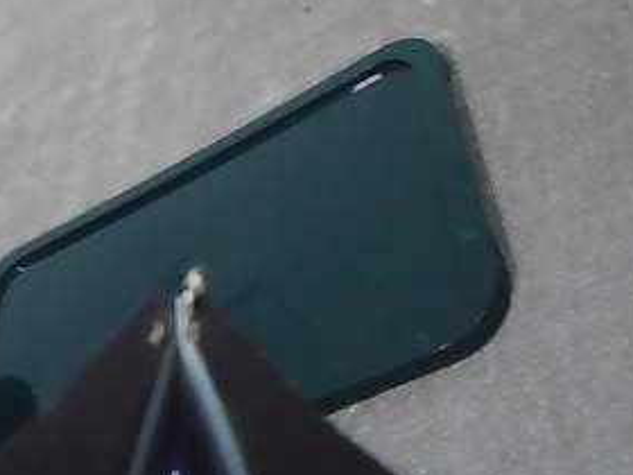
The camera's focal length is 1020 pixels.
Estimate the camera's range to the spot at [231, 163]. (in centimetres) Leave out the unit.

46.2

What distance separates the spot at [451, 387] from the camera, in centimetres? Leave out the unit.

33.9

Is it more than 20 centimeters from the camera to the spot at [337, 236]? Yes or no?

yes

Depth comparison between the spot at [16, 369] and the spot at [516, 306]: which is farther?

spot at [16, 369]

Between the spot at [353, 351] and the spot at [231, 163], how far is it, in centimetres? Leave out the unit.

13.6

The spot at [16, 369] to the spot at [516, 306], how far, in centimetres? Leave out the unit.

24.0

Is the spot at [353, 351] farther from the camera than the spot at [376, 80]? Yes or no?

no

